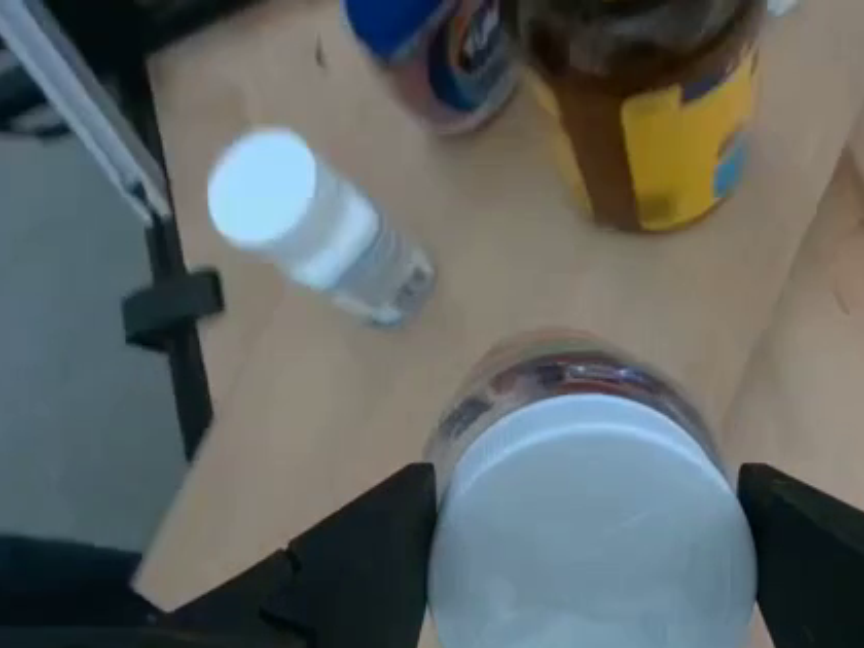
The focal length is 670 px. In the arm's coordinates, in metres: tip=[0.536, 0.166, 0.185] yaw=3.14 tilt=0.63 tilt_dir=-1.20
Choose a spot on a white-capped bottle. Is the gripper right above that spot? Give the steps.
White-capped bottle: at (589, 523)
Where the gripper would land: (597, 487)
Offset right in the image ≈ 0.001 m
Offset up in the image ≈ -0.006 m
Image right, in the arm's axes = (cos(yaw), sin(yaw)) = (cos(3.14), sin(3.14)) = (-1.000, 0.002)
Image up, in the arm's axes = (-sin(yaw), cos(yaw)) = (-0.002, -1.000)
Move = offset right · image right + offset up · image up = 0.001 · (-1.000, 0.002) + (-0.006) · (-0.002, -1.000) = (-0.001, 0.006) m
Goal = tip + move = (0.536, 0.166) + (-0.001, 0.006) = (0.535, 0.172) m
Distance to move = √((-0.001)² + 0.006²) = 0.006 m
Lined up (within 0.02 m)? 0.006 < 0.02, so yes
